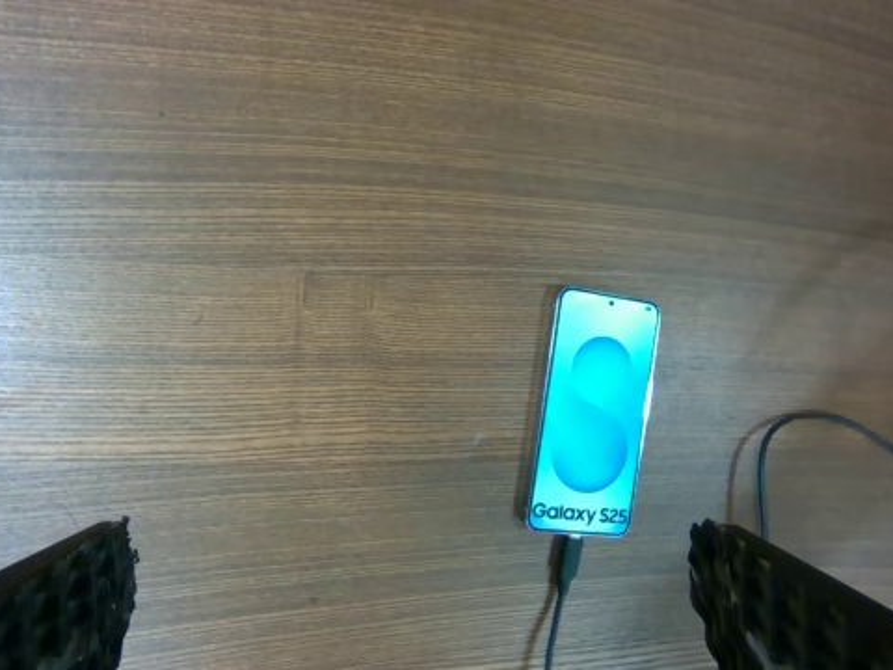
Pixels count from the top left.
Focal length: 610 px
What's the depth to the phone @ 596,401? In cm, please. Its depth is about 36.4 cm.
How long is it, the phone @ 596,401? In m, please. Approximately 0.145 m.
